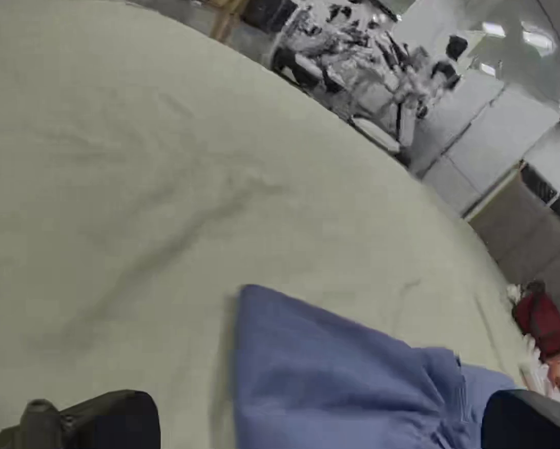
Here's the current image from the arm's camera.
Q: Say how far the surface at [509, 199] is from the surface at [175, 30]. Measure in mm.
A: 1499
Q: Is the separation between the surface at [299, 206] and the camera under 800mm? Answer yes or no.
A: yes
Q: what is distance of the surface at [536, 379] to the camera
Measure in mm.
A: 455
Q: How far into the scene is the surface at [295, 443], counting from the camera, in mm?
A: 141
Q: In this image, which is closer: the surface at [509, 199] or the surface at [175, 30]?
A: surface at [175, 30]
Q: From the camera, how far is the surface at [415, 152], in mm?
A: 3682
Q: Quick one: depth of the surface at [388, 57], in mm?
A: 2354
